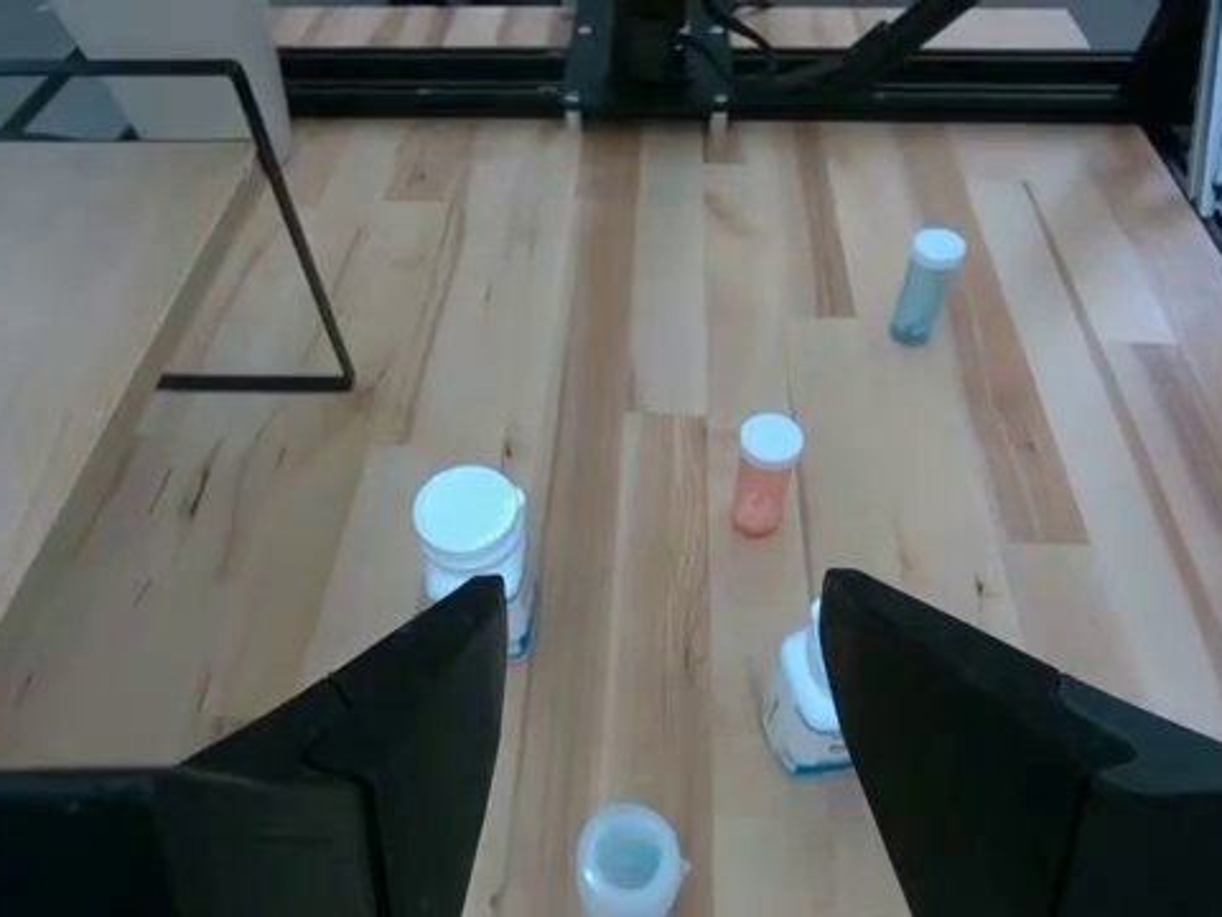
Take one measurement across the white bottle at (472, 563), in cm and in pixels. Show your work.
Physical size ≈ 3.5 cm
Endpoints: (427, 567), (523, 560)
Size in pixels = √((523 − 427)² + (567 − 560)²) = 96 px
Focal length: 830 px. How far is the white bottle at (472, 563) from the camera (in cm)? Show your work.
Depth = focal length × physical size / size in pixels = 830 × 3.5 / 96 = 30.3 cm
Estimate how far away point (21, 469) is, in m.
0.24
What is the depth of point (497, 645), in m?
0.10
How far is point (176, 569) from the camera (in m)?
0.39
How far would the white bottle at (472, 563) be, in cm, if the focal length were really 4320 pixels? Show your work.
Depth = focal length × physical size / size in pixels = 4320 × 3.5 / 96 = 157.5 cm
